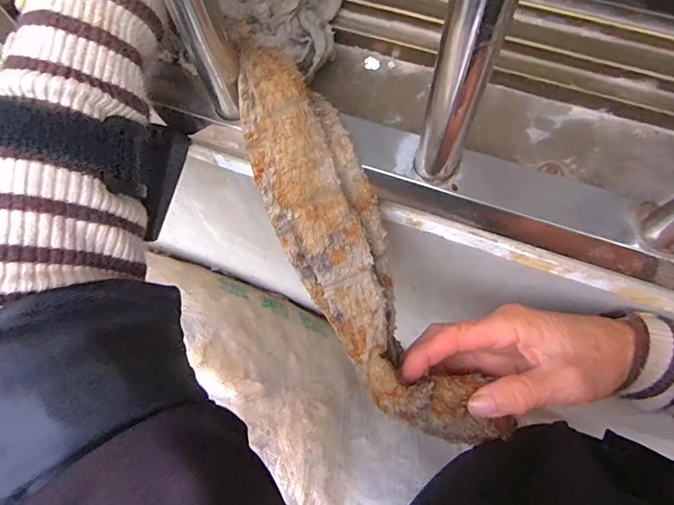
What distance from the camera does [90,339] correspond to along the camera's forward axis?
0.17 meters

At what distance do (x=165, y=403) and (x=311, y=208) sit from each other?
0.12m

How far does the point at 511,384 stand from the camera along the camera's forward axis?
9.11 inches

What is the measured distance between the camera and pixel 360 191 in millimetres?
236

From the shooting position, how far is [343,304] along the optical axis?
0.24 meters

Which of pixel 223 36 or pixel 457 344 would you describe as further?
pixel 457 344

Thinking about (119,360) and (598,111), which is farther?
(598,111)

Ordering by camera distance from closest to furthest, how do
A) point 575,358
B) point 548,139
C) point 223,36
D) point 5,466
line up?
point 5,466, point 223,36, point 575,358, point 548,139

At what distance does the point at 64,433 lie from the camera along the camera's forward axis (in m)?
0.15

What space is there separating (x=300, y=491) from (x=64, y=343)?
1.315 ft

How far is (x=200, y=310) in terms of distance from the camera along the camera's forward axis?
0.53m

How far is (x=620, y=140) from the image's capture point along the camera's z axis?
26.1 centimetres

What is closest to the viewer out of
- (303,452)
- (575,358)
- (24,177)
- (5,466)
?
(5,466)

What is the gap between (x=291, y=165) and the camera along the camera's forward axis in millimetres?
226

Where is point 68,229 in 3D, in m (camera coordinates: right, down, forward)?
(-0.113, -0.010, 0.185)

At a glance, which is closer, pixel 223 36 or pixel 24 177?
pixel 24 177

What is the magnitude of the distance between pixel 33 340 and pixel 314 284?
0.434 ft

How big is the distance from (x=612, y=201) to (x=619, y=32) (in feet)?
0.42

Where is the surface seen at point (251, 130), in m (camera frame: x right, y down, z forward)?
(-0.045, -0.065, 0.228)

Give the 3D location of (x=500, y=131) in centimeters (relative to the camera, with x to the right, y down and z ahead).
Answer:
(10.4, -7.7, 27.0)

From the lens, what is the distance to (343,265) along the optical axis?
241 millimetres

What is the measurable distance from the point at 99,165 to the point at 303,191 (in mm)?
95

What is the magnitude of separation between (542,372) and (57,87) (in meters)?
0.27
